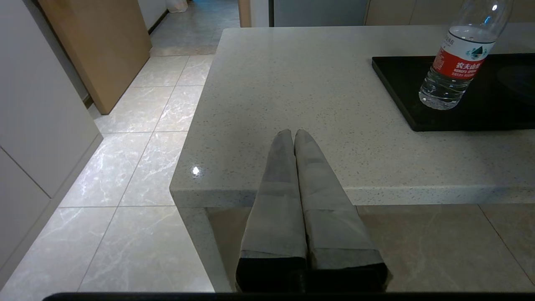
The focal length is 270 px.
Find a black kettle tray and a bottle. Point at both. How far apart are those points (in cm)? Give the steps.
Black kettle tray: pixel (489, 110), depth ≈ 47.7 cm
Bottle: pixel (478, 25), depth ≈ 39.0 cm
Gap across the image ≈ 13.8 cm
Depth gap = 47.7 - 39.0 = 8.7 cm
Distance = √(gap across the image² + depth gap²) = √(13.8² + 8.7²) = 16.3 cm
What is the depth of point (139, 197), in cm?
145.3
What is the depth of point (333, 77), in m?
0.592
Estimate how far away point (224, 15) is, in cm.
389.0
